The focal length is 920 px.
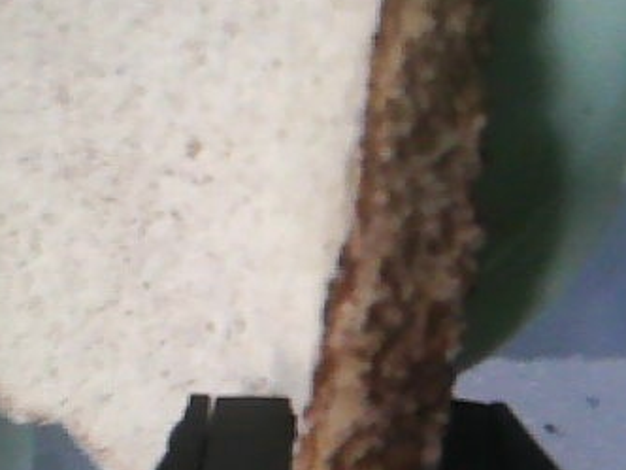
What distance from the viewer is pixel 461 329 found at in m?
0.091

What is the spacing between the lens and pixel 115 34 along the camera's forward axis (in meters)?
0.147

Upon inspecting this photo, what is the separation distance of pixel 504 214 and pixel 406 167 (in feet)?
0.165

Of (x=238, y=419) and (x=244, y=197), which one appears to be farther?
(x=244, y=197)

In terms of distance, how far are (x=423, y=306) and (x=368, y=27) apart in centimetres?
4.3

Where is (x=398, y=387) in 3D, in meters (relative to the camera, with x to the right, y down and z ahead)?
(0.008, 0.015, 0.089)

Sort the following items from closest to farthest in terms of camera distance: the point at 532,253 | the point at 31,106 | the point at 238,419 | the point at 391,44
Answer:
the point at 391,44 → the point at 238,419 → the point at 532,253 → the point at 31,106

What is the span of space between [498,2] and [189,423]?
6.5 centimetres

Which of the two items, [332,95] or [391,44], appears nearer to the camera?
[391,44]

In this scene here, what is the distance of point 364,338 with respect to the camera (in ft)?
0.284

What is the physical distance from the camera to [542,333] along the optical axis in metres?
0.145

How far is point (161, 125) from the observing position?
14.5 centimetres

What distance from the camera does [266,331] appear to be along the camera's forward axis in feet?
0.458

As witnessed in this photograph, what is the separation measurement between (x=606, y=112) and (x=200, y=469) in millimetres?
66

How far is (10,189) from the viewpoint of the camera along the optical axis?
0.559 ft

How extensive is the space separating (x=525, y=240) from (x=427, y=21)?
0.184 feet

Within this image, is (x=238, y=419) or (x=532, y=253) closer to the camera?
(x=238, y=419)

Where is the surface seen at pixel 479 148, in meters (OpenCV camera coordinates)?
(0.016, -0.008, 0.088)

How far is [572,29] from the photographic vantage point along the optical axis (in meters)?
0.114

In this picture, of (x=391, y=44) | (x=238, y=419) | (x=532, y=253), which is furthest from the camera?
(x=532, y=253)

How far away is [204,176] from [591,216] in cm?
5.8

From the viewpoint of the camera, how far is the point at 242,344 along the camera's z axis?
14.3 cm

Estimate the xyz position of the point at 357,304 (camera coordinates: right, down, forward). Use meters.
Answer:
(0.004, 0.007, 0.086)
